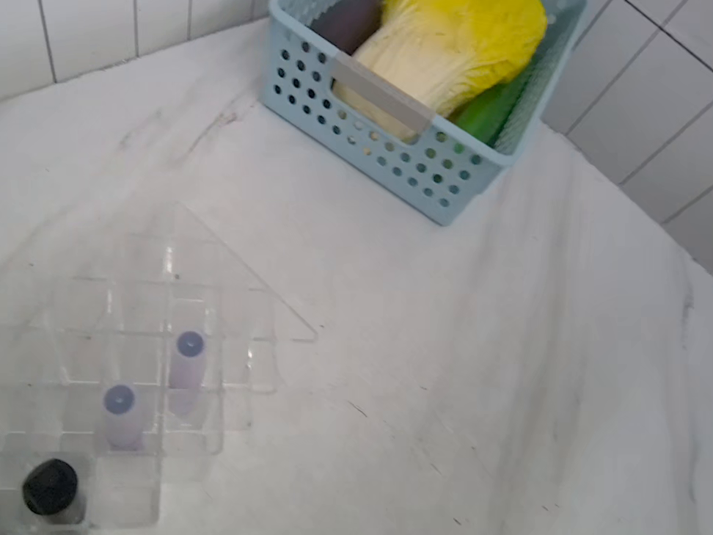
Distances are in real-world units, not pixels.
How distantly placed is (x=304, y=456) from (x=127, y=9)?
14.10 inches

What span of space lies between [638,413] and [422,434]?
0.18 metres

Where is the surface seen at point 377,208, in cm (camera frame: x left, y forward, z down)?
(-1.3, 41.4, -4.3)

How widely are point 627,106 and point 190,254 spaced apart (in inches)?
19.49

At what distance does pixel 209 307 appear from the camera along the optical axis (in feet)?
1.02

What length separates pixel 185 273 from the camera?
0.32 metres

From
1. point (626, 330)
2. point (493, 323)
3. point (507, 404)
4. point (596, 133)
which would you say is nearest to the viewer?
point (507, 404)

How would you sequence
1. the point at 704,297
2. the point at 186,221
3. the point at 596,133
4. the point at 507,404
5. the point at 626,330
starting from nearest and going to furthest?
1. the point at 186,221
2. the point at 507,404
3. the point at 626,330
4. the point at 704,297
5. the point at 596,133

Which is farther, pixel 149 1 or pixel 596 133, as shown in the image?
pixel 596 133

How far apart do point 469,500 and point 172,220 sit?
0.26 m

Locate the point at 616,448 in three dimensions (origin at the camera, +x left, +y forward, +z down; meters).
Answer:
(-0.180, 0.383, 0.123)

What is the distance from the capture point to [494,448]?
0.34m

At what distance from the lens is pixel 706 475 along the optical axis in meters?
0.40

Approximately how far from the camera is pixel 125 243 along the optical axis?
12.27 inches

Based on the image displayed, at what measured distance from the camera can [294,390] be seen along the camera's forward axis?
306mm

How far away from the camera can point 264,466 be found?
0.901ft

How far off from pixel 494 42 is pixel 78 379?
395 mm

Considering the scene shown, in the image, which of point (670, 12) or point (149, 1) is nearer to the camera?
point (149, 1)

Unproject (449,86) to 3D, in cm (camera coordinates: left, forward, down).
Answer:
(-6.8, 42.6, -13.2)

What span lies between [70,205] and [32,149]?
0.05 meters

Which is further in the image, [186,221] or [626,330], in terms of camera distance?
[626,330]

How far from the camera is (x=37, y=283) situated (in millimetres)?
274

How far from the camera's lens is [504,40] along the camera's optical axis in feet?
1.47
